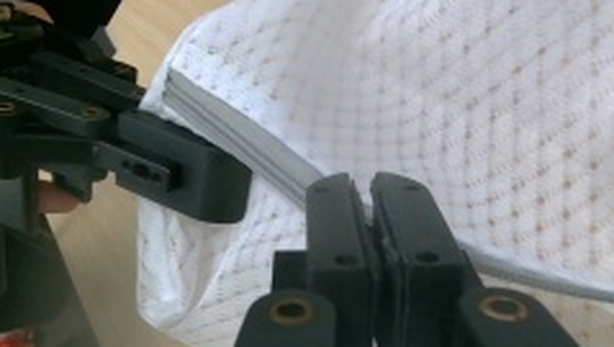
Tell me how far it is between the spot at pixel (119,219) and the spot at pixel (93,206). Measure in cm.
3.6 centimeters.
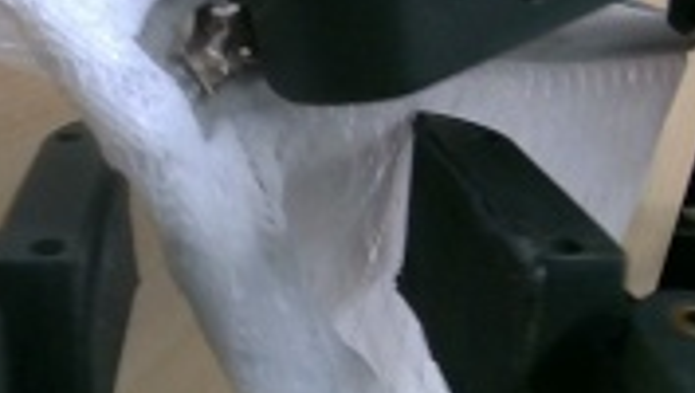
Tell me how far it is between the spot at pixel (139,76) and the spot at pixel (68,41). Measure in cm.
0.7 centimeters.
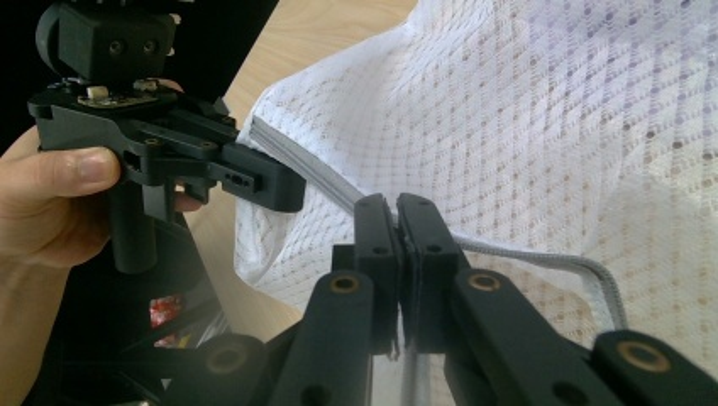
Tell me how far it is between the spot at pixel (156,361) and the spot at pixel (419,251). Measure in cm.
152.6 centimeters.
